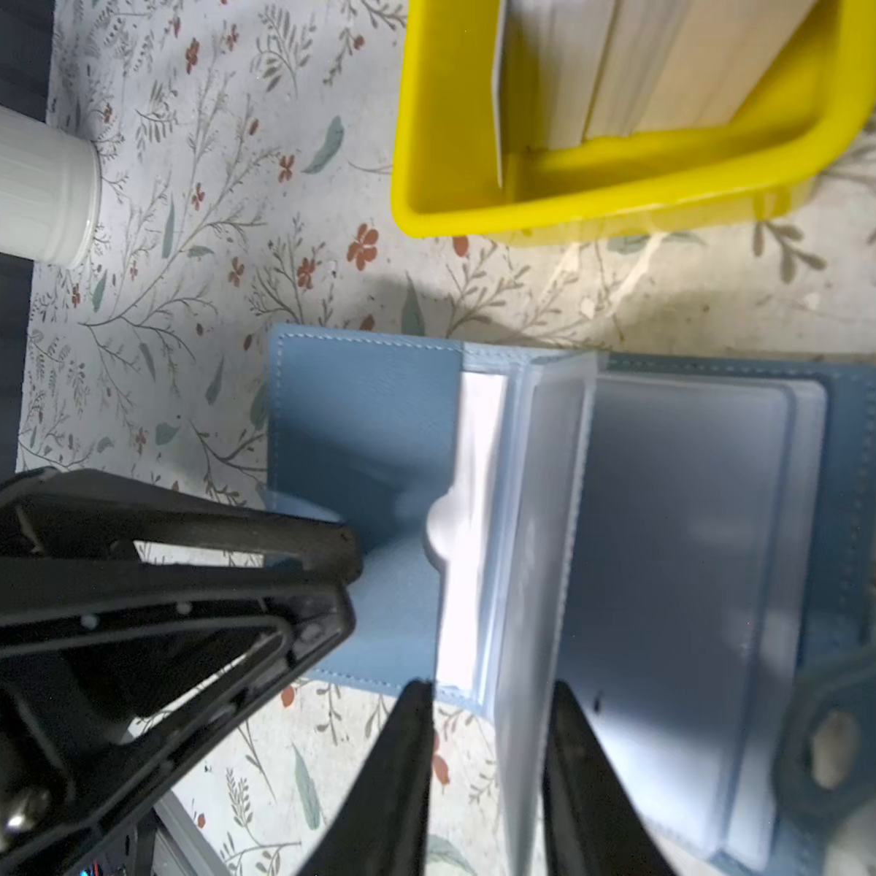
Prompt: Tell me how far the end effector's fingertips are from the yellow tray at pixel (757, 177).
Response: Roughly 98 mm

Prompt: how much further forward from the gripper tips to the blue card holder at pixel (363, 393)
Response: Roughly 61 mm

Prompt: lateral/vertical alignment correction for the blue card holder at pixel (363, 393)
Response: Left by 36 mm, then up by 36 mm

